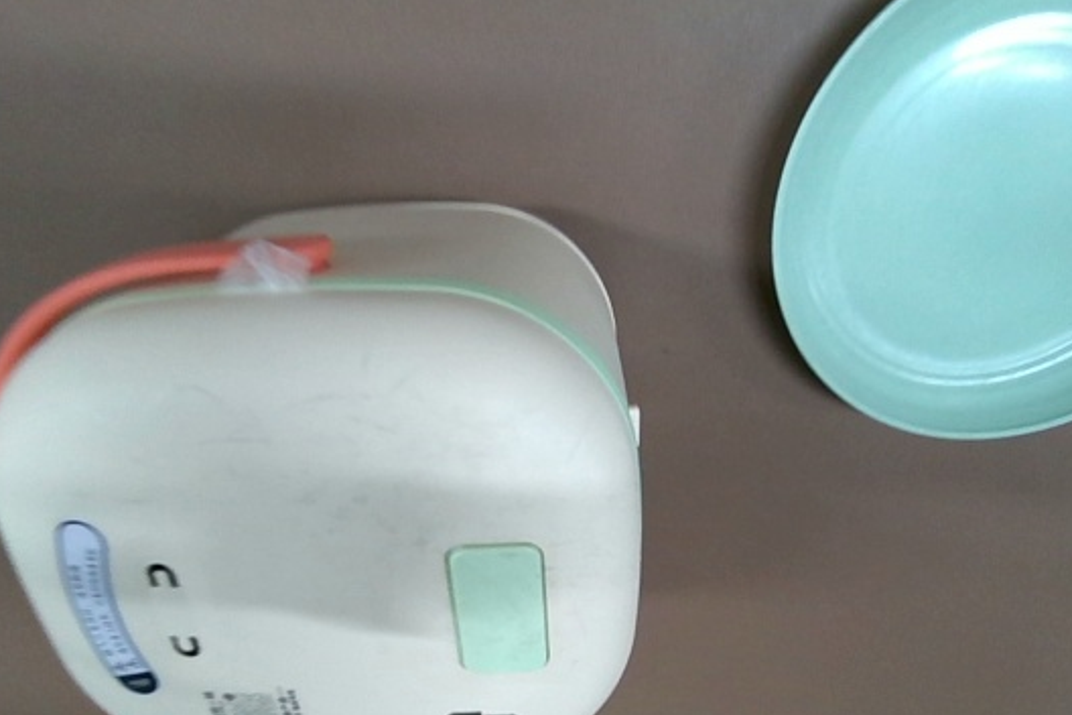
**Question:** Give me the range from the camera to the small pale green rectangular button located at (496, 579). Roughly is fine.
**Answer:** 0.21 m

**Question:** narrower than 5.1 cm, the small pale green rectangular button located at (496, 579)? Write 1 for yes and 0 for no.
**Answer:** 1

